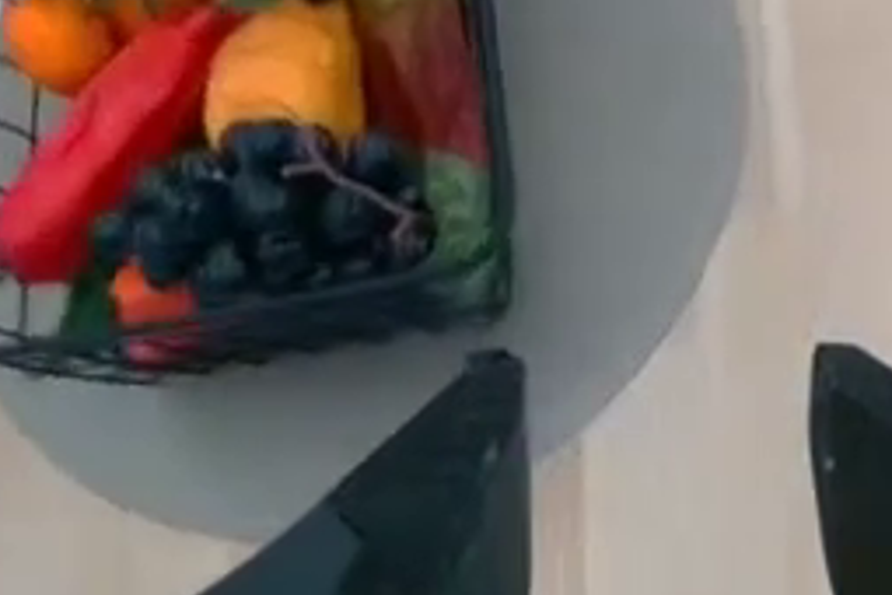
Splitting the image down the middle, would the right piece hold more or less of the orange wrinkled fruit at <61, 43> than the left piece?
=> Less
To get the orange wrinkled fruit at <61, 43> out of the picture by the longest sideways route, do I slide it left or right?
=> Right
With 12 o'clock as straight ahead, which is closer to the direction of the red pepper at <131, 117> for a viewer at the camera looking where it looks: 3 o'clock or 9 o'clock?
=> 9 o'clock
